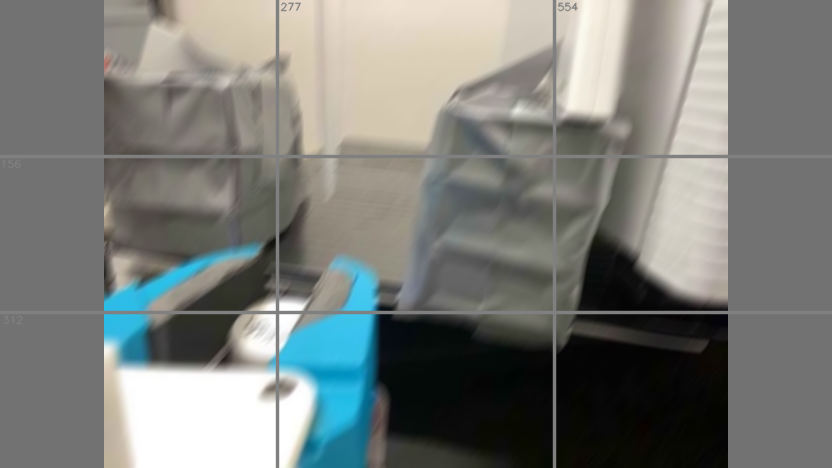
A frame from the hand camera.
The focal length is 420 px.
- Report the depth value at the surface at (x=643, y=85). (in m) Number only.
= 0.224
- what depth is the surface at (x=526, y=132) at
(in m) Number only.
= 0.194
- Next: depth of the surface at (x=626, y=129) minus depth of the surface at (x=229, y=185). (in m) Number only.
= -0.070
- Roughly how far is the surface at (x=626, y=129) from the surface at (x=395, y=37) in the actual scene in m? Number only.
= 0.573
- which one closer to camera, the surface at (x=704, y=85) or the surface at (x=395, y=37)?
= surface at (x=704, y=85)
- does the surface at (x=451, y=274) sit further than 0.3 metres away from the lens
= no
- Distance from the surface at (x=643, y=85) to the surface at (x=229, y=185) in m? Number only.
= 0.238
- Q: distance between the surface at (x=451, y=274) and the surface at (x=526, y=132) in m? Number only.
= 0.083
